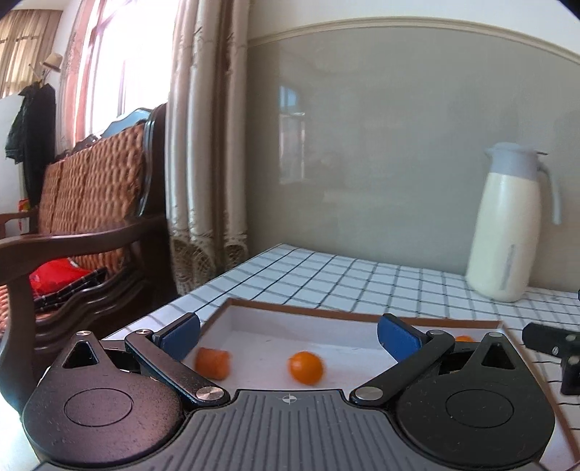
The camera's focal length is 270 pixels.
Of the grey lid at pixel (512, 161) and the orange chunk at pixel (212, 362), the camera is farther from the grey lid.
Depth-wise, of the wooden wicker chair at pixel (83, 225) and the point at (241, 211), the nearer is the point at (241, 211).
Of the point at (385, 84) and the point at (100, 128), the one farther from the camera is the point at (100, 128).
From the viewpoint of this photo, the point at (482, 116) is 398 mm away.
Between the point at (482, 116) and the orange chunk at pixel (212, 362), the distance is 623 mm.
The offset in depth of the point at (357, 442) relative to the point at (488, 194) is -327 mm.
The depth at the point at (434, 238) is 513 mm.
